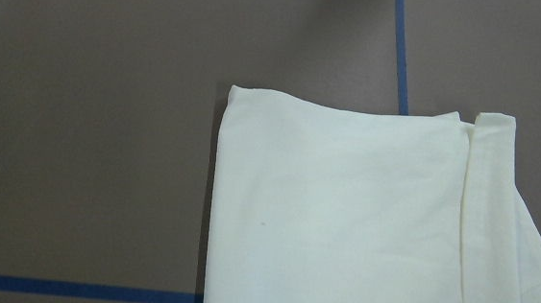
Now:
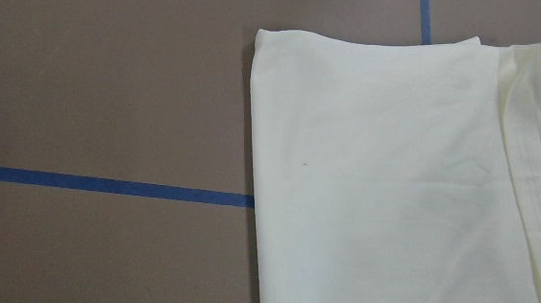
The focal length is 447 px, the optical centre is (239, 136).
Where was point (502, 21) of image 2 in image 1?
[479, 95]
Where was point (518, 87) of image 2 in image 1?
[498, 164]
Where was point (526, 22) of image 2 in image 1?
[504, 95]
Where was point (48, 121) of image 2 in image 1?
[5, 219]
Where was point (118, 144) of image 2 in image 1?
[78, 242]
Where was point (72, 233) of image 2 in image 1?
out of view
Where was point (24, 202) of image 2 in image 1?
out of view
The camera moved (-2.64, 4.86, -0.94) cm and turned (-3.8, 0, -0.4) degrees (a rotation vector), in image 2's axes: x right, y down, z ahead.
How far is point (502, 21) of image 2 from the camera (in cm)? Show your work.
Match in image 1: (479, 95)
Lens distortion: small
With the camera's turn undone = (479, 95) rotated by (3.8, 0, 0.4) degrees = (481, 67)
Shift in y = 67 - 21 = 46 px
Pixels from centre = 67 - 136 = -69 px
Depth = (focal length * move down - pixels from centre * move ahead) / shift = (447 * 4.86 - (-69) * (-0.94)) / 46 = (2172.42 - 64.86) / 46 = 2107.56 / 46 = 45.8 cm
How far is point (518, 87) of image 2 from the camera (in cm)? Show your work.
Match in image 1: (498, 164)
Lens distortion: small
With the camera's turn undone = (498, 164) rotated by (3.8, 0, 0.4) degrees = (497, 136)
Shift in y = 136 - 87 = 49 px
Pixels from centre = 136 - 136 = 0 px
Depth = (focal length * move down - pixels from centre * move ahead) / shift = (447 * 4.86 - 0 * (-0.94)) / 49 = (2172.42 - 0) / 49 = 2172.42 / 49 = 44.3 cm
